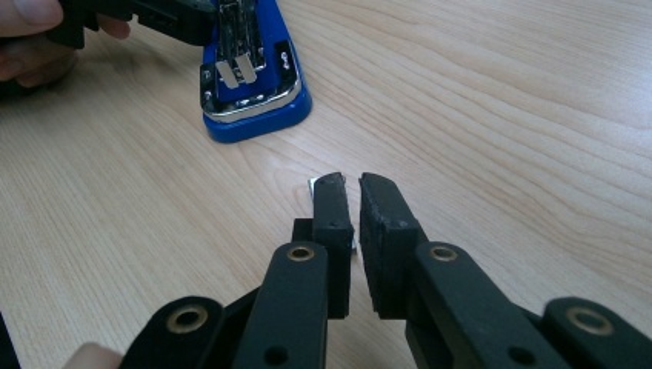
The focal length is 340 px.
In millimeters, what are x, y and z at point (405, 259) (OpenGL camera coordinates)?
(18, -17, -75)

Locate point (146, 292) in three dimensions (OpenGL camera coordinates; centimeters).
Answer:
(-7.5, -4.6, -13.9)

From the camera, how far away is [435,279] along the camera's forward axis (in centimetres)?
6.2

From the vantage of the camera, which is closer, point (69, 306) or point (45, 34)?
point (69, 306)

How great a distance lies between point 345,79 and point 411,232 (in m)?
0.136

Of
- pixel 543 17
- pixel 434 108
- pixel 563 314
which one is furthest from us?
pixel 543 17

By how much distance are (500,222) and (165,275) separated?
0.459 ft

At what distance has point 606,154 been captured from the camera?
5.52 inches

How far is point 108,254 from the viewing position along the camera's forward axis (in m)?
0.152

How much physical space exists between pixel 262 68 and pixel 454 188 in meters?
0.106

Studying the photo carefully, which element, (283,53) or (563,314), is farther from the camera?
(283,53)

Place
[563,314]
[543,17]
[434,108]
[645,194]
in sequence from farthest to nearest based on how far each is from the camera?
[543,17]
[434,108]
[645,194]
[563,314]

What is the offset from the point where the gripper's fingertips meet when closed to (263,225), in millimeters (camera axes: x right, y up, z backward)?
(-36, -12, -35)

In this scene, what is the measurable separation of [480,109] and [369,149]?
5.8 cm

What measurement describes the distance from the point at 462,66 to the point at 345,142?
79mm

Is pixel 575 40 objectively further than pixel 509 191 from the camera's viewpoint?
Yes

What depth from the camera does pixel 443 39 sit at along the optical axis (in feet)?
0.638

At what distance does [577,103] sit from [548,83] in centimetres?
1.7

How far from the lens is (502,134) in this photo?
15.4 centimetres

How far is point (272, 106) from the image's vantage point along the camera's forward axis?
0.550 feet

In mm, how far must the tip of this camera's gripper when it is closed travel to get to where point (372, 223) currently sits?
31

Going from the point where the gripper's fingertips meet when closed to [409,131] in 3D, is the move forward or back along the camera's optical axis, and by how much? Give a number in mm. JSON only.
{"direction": "forward", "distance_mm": 50}

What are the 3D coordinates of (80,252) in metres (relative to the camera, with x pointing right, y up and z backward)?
(-0.114, -0.032, -0.154)

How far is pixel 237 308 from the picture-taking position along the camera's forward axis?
6.6 centimetres

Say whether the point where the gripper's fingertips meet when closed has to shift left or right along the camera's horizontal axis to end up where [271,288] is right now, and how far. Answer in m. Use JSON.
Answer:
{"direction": "left", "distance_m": 0.019}

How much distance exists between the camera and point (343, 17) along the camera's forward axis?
0.723 feet

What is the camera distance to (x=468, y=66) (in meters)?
0.180
